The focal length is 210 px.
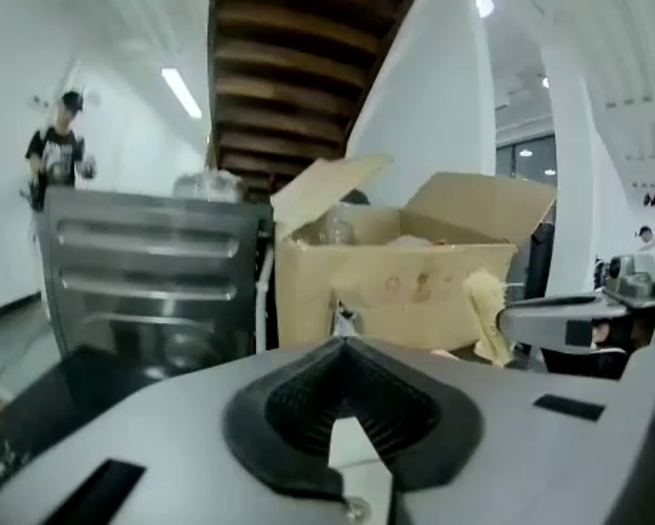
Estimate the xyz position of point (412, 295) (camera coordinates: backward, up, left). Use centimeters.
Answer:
(-38.9, -6.4, -15.8)

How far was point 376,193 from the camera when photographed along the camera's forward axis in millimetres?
1415

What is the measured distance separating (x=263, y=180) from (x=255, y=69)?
3.560ft

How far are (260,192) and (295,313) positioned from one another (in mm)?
2034

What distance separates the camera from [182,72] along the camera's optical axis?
1.533 metres

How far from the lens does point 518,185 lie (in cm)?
48.6

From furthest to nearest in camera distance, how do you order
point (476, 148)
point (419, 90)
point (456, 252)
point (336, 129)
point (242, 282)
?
point (336, 129)
point (419, 90)
point (476, 148)
point (242, 282)
point (456, 252)

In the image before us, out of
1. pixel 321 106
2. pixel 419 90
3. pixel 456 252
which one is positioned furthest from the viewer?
pixel 321 106

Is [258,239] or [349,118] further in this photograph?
[349,118]

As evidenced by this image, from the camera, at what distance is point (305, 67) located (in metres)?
1.142

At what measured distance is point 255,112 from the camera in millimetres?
1504

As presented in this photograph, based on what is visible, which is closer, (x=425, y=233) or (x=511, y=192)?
(x=511, y=192)

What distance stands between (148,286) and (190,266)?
4.02 inches

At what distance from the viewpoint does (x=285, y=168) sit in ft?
6.709

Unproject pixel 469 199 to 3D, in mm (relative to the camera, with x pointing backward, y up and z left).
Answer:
(-613, 200, -473)

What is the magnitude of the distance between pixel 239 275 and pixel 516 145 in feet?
18.036

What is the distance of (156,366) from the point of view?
0.409 meters

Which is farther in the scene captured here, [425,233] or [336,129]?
[336,129]

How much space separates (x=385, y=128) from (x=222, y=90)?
124.5 cm

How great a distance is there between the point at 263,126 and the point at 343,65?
2.683ft

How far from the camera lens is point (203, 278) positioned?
42.0cm

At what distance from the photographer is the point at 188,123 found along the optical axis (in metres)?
2.622

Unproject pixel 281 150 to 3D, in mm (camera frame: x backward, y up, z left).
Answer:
(-1836, 1033, 446)
